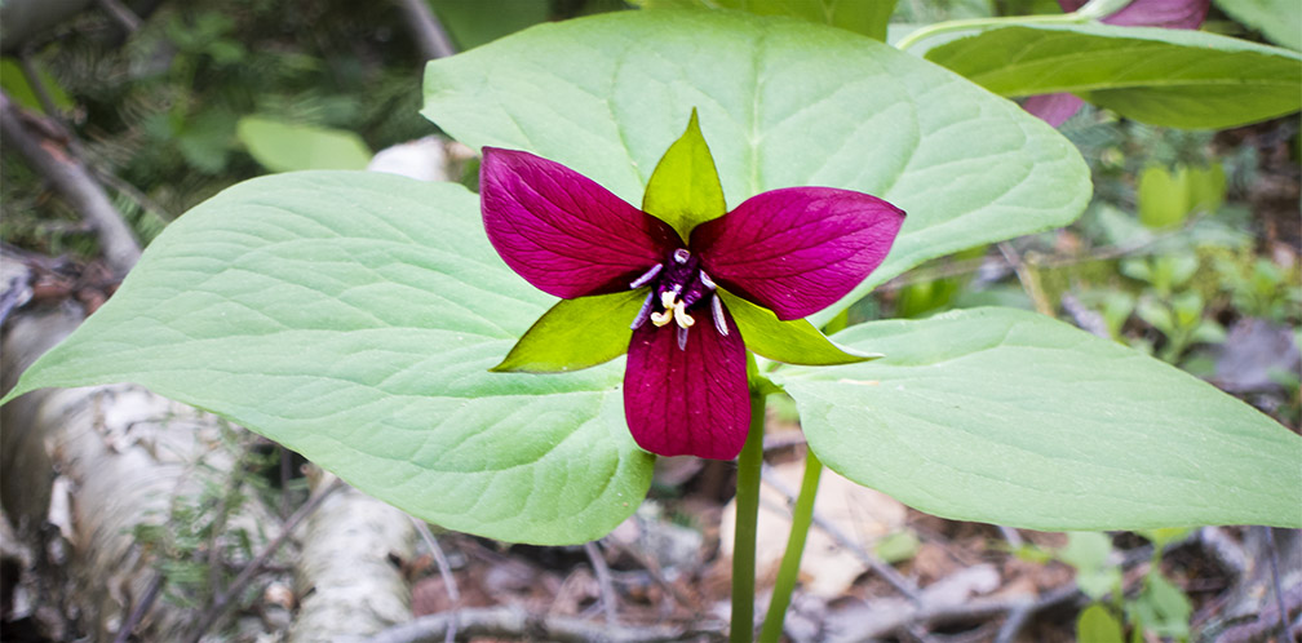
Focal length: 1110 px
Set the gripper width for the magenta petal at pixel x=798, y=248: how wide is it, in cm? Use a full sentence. The width across the magenta petal at pixel x=798, y=248 works out to 1.9 cm.
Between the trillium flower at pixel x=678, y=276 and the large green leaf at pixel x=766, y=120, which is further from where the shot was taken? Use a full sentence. Looking at the large green leaf at pixel x=766, y=120 and the trillium flower at pixel x=678, y=276, the one further back is the large green leaf.
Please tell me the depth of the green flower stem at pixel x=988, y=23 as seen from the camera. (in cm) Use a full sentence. Relative to the camera, the green flower stem at pixel x=988, y=23 sits at a depth of 23.3 cm.
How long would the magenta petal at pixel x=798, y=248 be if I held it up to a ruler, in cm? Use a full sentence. The longest side of the magenta petal at pixel x=798, y=248 is approximately 3.0 cm.
